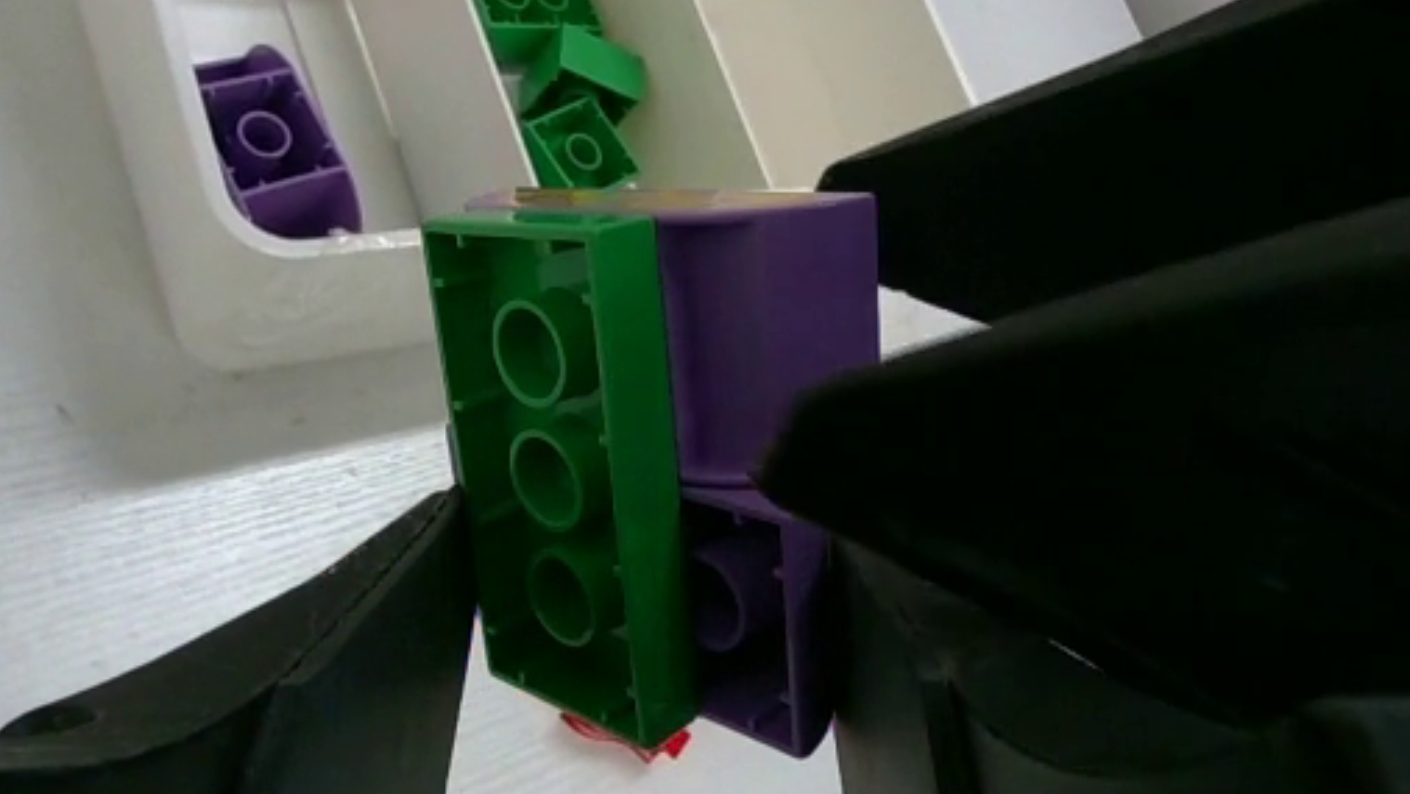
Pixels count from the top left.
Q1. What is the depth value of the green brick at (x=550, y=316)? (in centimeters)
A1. About 12.1 cm from the camera.

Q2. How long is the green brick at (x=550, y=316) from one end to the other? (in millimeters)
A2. 63 mm or so.

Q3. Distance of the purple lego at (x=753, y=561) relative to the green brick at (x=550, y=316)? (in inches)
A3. About 1.4 in.

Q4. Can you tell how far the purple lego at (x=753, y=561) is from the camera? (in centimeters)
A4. Depth: 12.8 cm.

